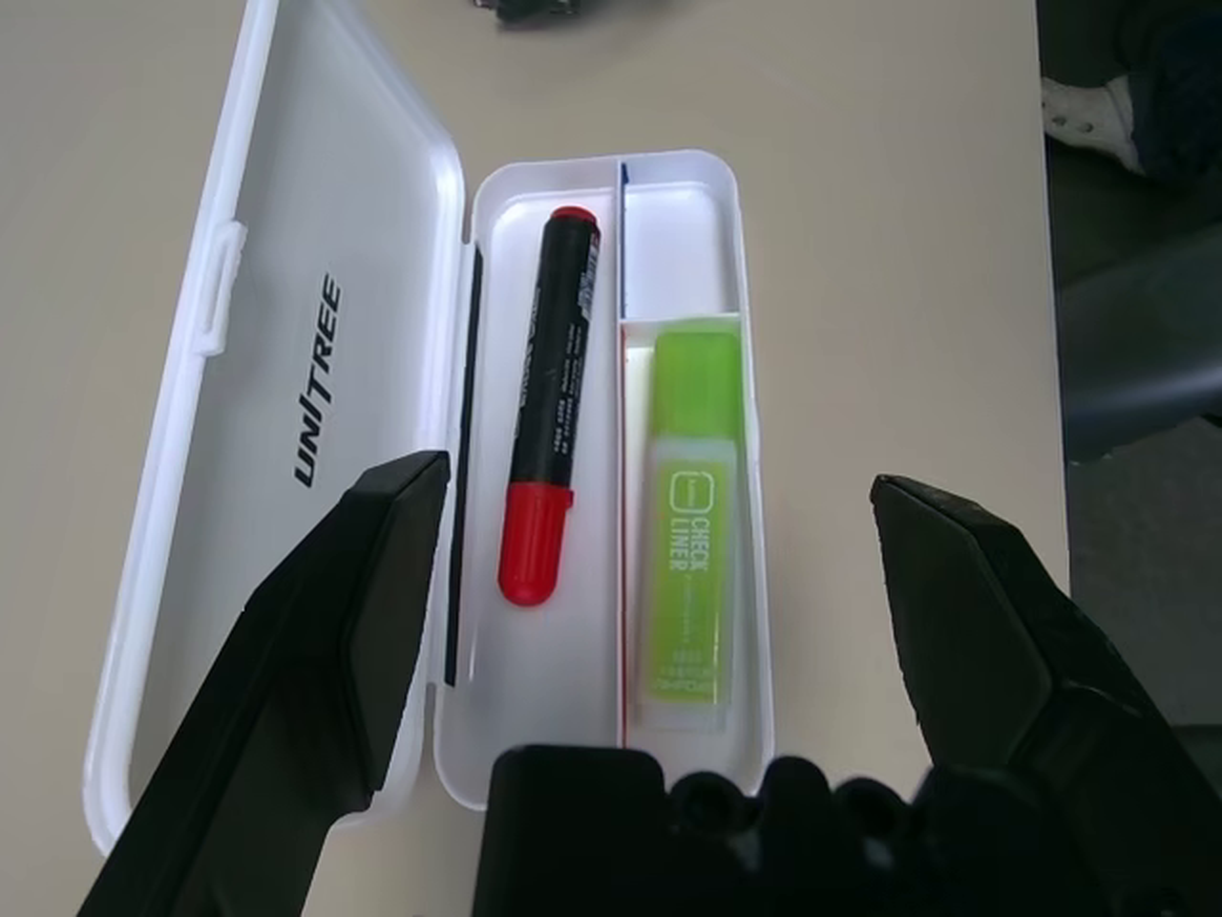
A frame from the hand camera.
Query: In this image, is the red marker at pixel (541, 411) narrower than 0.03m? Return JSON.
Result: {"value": true}
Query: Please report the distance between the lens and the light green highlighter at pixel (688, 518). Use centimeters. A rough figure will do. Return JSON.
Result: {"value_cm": 20}
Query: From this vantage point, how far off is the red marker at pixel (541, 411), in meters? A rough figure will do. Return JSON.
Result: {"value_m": 0.22}
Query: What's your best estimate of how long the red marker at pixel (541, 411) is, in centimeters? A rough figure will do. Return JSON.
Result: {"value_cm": 12}
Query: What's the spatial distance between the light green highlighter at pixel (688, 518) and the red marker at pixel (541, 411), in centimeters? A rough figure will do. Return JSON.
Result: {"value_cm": 5}
